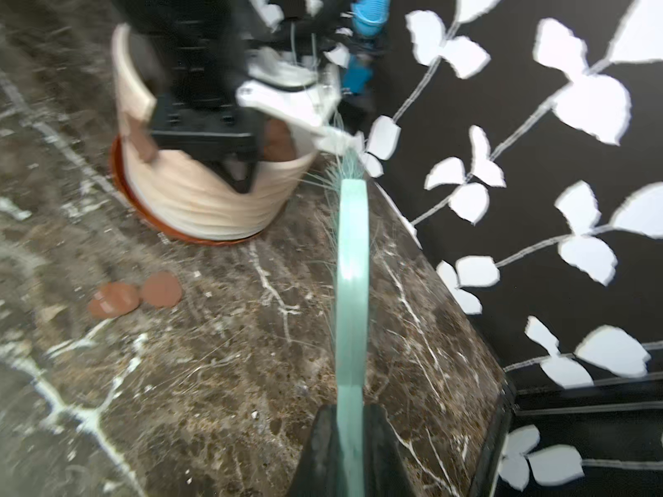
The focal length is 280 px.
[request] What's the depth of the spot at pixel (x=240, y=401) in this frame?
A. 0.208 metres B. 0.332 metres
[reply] B
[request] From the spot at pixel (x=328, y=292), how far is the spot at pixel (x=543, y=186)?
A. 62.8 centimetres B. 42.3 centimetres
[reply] B
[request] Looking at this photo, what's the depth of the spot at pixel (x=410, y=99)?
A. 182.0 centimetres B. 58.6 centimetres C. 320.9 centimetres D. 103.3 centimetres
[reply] B
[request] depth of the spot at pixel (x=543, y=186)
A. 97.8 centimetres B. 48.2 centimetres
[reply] B
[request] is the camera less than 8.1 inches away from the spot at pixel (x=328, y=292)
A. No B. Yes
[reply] A
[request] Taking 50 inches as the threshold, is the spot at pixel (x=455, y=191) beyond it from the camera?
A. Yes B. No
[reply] B
